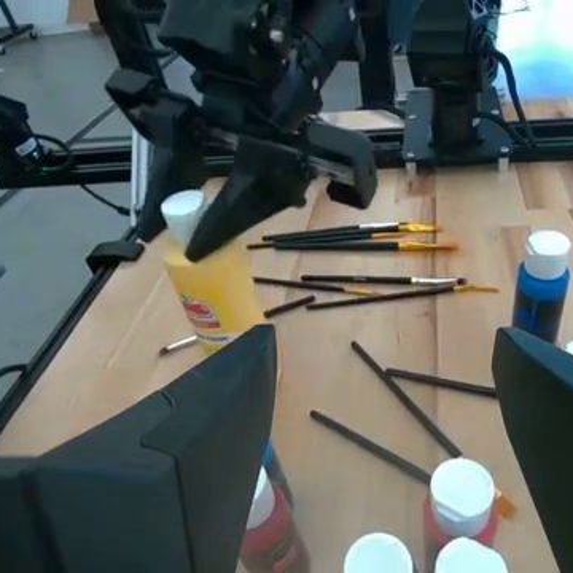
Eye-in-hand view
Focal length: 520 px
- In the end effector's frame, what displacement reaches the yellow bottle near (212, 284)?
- left by 89 mm / down by 49 mm / forward by 190 mm
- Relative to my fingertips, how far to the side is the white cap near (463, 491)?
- right by 39 mm
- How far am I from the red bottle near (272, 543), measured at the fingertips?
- roughly 177 mm
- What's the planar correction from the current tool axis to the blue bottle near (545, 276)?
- right by 120 mm / down by 56 mm
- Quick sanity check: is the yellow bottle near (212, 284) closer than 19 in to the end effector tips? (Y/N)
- Y
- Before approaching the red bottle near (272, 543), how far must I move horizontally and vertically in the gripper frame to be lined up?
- left by 45 mm / down by 145 mm
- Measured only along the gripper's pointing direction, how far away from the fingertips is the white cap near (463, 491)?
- roughly 77 mm
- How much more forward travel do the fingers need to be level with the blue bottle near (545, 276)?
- roughly 224 mm
